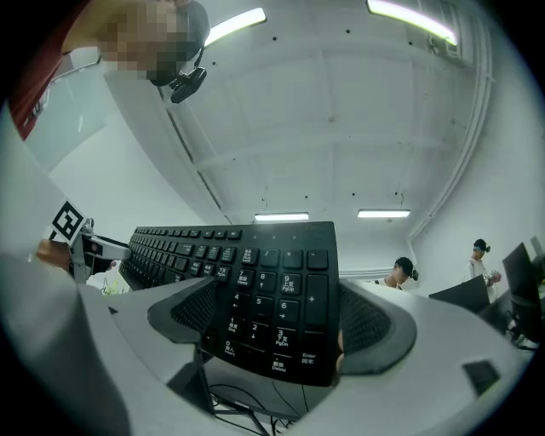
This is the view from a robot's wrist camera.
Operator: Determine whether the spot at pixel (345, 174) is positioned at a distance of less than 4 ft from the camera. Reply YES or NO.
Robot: NO
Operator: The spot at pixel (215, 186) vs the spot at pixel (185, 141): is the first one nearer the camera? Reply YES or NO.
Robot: NO
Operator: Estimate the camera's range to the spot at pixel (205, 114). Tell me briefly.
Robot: Close to 6.1 ft.
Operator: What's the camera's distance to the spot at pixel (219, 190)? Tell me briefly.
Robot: About 10.8 ft.
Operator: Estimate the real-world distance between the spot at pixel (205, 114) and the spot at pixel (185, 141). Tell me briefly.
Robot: Looks like 2.8 ft.
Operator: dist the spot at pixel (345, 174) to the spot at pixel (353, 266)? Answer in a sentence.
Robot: I get 7.5 ft.
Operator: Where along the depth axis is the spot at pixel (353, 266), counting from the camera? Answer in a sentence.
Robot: It's 9.5 ft away.
